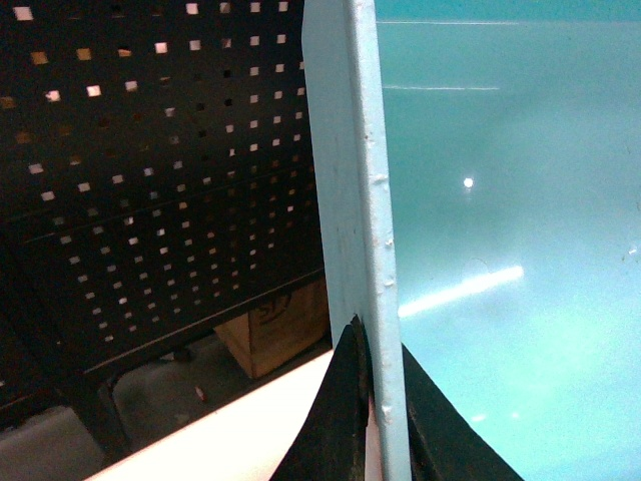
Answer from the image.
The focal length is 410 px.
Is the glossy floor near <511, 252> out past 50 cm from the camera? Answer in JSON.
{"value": false}

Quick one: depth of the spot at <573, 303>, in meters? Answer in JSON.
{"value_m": 0.192}

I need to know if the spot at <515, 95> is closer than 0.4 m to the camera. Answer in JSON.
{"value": true}

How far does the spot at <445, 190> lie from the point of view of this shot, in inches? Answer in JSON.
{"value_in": 6.9}

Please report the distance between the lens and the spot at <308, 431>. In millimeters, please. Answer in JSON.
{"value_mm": 67}

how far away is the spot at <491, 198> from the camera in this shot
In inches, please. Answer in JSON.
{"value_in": 7.2}

